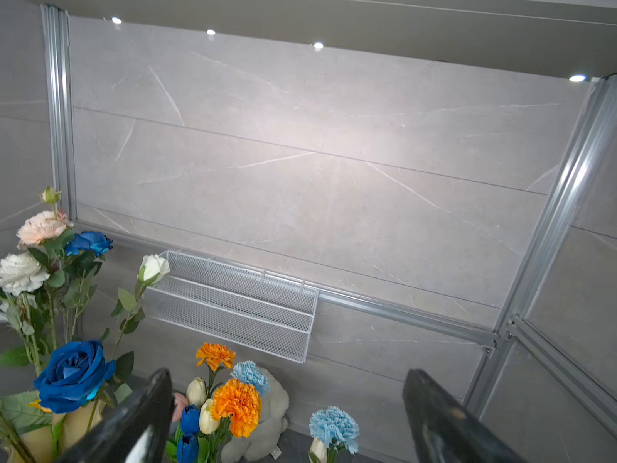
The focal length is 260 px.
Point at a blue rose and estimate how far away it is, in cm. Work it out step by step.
Location: (77, 372)
Endpoints: (50, 357), (95, 395)
Apparent size = √((95 - 50)² + (395 - 357)²) = 59 px
Real size ≈ 6.6 cm
Distance from the camera = focal length × real size / apparent size = 260 × 6.6 / 59 = 29.1 cm
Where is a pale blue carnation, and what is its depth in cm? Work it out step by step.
Location: (332, 423)
Endpoints: (309, 420), (358, 434)
Apparent size = √((358 - 309)² + (434 - 420)²) = 51 px
Real size ≈ 7.4 cm
Distance from the camera = focal length × real size / apparent size = 260 × 7.4 / 51 = 37.7 cm
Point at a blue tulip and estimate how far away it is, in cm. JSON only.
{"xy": [190, 415], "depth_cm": 40.9}
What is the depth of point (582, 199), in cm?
47.6
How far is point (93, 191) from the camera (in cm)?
74.7
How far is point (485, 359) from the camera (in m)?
0.612
